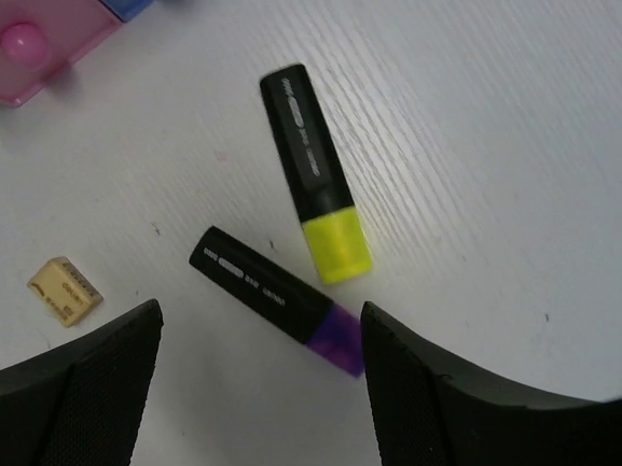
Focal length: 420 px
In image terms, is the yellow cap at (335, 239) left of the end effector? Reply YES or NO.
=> NO
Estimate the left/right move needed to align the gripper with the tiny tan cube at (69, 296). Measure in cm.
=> left by 10.4
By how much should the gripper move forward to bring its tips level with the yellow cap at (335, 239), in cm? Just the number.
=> 5.5
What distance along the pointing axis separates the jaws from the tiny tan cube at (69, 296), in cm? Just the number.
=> 4.5
